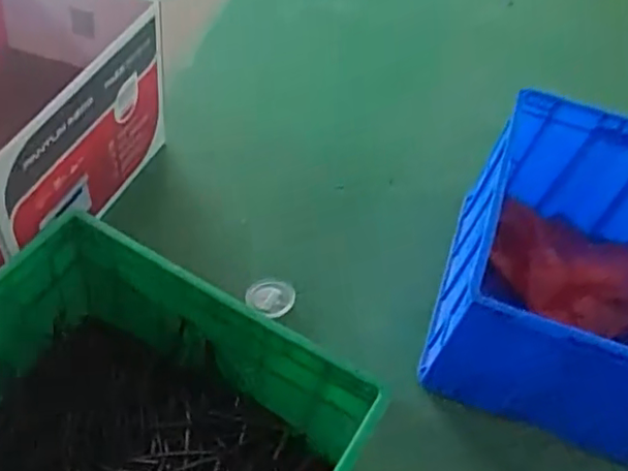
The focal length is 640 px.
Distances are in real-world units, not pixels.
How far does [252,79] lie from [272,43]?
0.088 m

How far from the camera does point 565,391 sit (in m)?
1.006

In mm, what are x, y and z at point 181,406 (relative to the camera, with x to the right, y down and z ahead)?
(-205, 263, 950)

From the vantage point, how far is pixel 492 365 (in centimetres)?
103.3

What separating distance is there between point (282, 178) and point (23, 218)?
1.978 ft

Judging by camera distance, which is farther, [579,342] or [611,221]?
[611,221]

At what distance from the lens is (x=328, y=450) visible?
0.926 meters

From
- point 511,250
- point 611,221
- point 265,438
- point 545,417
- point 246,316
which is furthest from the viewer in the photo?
point 611,221

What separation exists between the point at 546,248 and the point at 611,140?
0.226 metres

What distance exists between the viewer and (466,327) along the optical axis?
3.361 ft

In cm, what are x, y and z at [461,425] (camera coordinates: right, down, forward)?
(23.7, 31.7, 108.9)

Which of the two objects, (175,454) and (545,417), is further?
(545,417)

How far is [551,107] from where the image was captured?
123.5cm

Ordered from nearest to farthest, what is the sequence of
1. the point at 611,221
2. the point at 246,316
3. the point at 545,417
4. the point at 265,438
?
1. the point at 246,316
2. the point at 265,438
3. the point at 545,417
4. the point at 611,221

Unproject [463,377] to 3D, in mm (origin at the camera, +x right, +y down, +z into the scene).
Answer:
(233, 233, 1068)

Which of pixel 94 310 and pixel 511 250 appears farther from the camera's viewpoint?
pixel 511 250

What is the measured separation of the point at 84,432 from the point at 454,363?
1.942ft

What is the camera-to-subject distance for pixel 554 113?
1.240 metres

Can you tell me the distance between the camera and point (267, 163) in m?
1.447

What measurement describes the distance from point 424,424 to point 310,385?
0.971ft

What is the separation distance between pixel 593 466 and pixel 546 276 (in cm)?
33.2

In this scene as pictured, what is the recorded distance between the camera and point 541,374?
100.6cm

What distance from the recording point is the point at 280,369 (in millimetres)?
885
